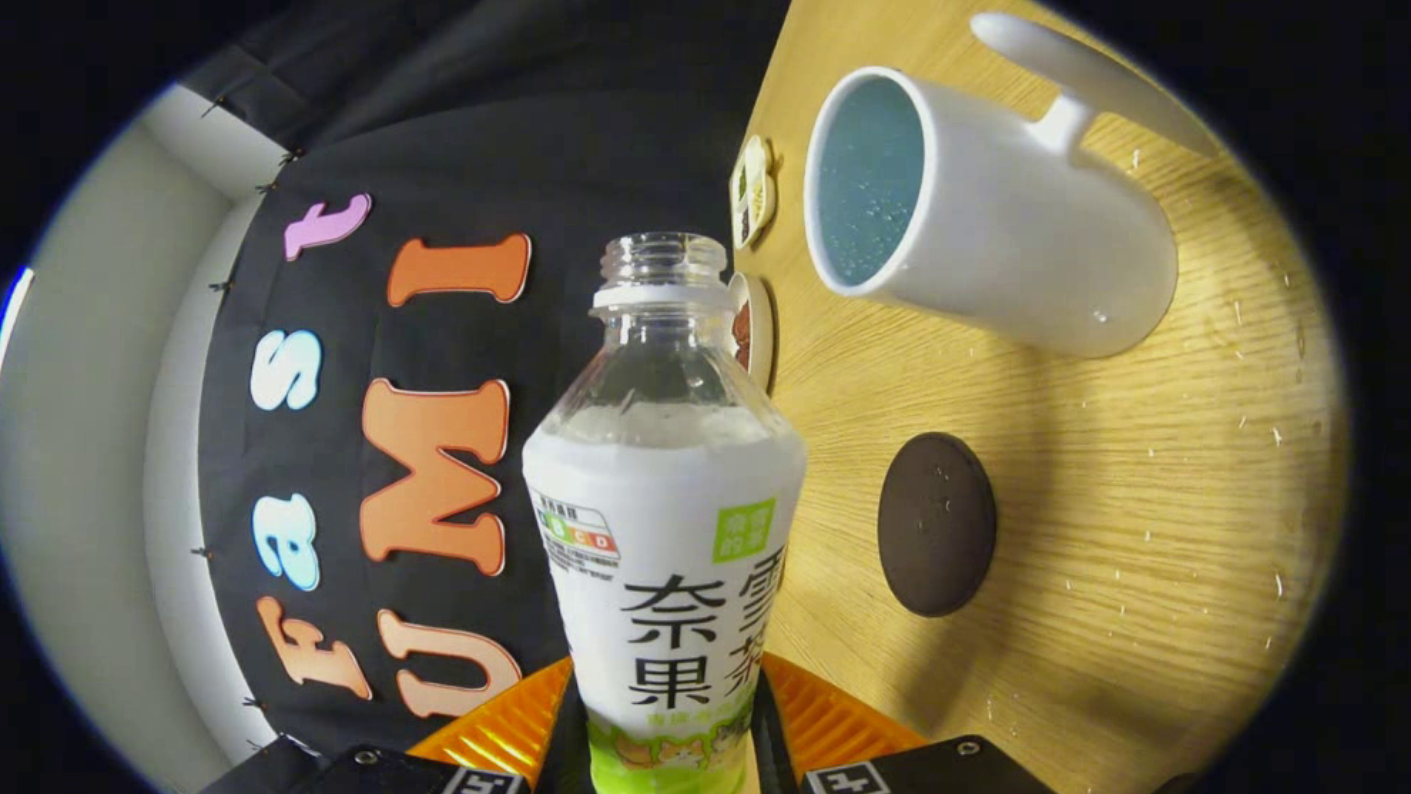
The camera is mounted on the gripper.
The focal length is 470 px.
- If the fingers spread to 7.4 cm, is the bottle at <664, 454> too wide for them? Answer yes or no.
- No.
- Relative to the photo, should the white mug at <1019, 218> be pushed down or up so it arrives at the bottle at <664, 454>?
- Down.
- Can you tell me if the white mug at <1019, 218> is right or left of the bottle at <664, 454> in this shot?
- Right.
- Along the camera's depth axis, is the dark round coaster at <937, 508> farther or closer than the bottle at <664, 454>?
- Farther.
